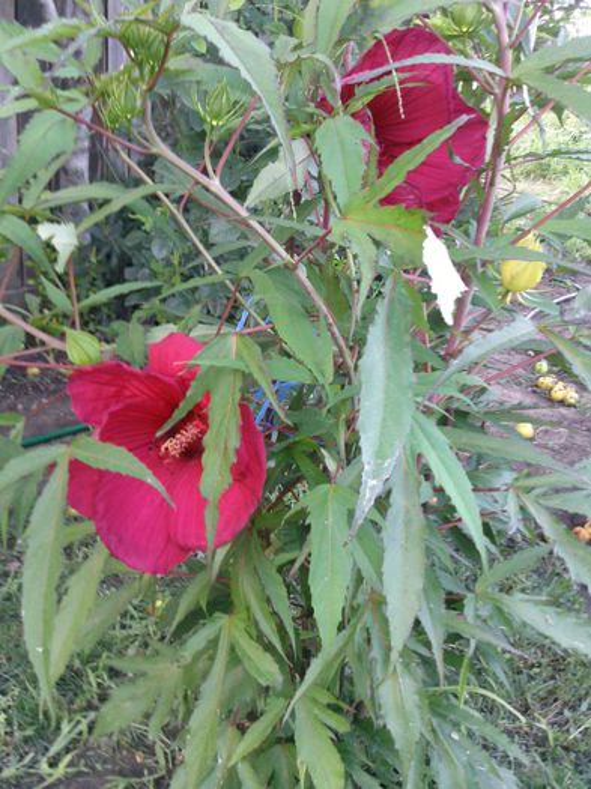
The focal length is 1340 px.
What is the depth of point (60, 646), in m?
1.05
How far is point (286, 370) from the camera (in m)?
1.02
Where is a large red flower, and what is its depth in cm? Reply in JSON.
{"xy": [167, 457], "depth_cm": 100.3}
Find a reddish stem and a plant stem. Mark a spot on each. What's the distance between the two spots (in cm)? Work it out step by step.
Reddish stem: pixel (494, 170), depth: about 102.2 cm
Plant stem: pixel (257, 232), depth: about 92.6 cm
Gap across the image: about 18.7 cm
Depth gap = 102.2 - 92.6 = 9.6 cm
Distance = sqrt(gap across the image^2 + depth gap^2) = sqrt(18.7^2 + 9.6^2) = 21.0 cm
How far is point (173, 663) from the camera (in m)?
1.31
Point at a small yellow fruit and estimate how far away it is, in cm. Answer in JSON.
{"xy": [522, 269], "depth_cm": 106.9}
